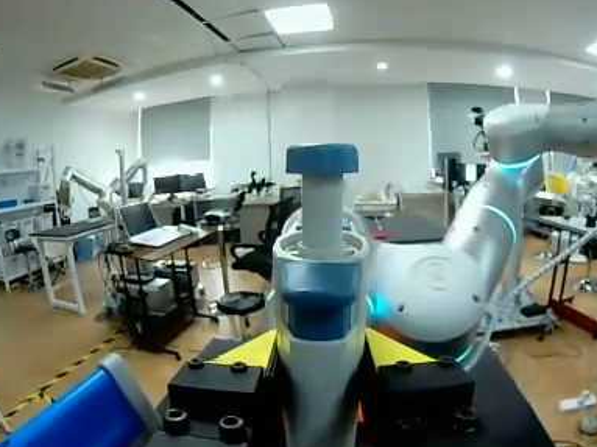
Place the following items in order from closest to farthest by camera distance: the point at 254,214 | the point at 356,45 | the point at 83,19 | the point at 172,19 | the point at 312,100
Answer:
the point at 83,19 < the point at 172,19 < the point at 356,45 < the point at 254,214 < the point at 312,100

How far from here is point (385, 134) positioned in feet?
16.42

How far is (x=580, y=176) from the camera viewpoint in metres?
3.06

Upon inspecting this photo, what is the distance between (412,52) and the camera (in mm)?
3391

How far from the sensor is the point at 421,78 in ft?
14.91

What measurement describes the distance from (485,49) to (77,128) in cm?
607.8

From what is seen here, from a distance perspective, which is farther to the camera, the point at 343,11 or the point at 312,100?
the point at 312,100

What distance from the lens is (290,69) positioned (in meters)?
4.20

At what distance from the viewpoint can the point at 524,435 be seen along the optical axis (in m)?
0.36

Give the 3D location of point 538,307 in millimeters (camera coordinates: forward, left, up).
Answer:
(1914, -1750, -649)

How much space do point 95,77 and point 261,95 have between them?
2.70 meters

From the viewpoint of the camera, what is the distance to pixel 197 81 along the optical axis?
14.232 feet

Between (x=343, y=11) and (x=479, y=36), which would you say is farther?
(x=479, y=36)

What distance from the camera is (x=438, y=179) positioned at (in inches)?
195.82

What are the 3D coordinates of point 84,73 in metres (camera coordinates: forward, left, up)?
(3.221, 2.734, 1.833)

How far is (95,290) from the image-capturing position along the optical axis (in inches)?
122.60

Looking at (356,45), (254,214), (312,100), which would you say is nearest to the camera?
(356,45)

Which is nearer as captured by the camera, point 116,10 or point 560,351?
point 560,351

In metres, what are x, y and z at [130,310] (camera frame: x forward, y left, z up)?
(2.101, 1.210, -0.633)

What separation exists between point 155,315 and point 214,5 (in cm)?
262.3

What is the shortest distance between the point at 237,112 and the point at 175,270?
3.47 meters

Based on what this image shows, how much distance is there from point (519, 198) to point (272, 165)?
16.612 feet

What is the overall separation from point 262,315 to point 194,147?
389.9 cm
